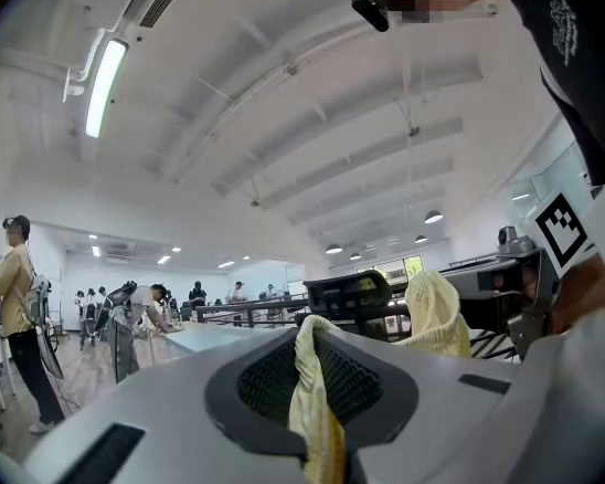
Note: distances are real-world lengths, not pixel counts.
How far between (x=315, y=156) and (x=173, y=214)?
3.26m

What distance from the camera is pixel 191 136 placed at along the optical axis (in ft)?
6.99

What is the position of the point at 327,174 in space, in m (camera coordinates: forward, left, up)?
(3.908, -0.606, 1.672)

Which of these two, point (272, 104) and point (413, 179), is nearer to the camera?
point (272, 104)

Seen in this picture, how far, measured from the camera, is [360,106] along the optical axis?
7.417ft

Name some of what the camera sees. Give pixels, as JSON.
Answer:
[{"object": "cloth", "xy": [314, 414]}]

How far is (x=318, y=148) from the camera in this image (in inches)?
125.79

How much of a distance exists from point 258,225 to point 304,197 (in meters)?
1.61

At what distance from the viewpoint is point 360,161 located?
11.687 feet

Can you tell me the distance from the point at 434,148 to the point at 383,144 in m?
1.46

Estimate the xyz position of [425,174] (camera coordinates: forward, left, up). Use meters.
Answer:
(4.058, -3.609, 2.020)

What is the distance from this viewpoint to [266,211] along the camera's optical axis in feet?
17.04

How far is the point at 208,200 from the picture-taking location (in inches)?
144.06

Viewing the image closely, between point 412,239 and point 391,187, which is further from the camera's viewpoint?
point 412,239

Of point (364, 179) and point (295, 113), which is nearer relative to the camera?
point (295, 113)

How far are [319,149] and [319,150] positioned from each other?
0.105 ft

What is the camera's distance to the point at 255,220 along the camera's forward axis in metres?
4.82

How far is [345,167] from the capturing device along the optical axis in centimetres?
371.9
